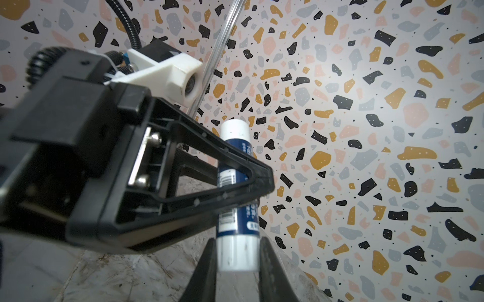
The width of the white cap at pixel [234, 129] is 21 mm.
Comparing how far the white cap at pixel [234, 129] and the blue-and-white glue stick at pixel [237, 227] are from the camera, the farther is the white cap.
